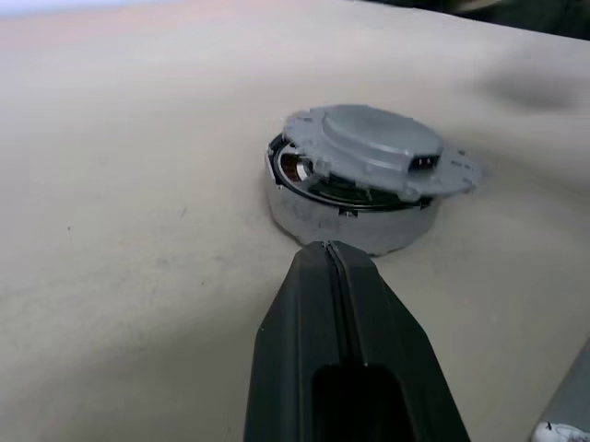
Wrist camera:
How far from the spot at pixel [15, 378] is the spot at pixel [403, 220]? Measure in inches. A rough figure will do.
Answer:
6 inches
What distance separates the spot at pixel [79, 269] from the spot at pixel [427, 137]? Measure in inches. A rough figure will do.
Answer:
6 inches
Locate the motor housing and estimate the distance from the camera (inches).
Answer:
[349, 216], 6 inches
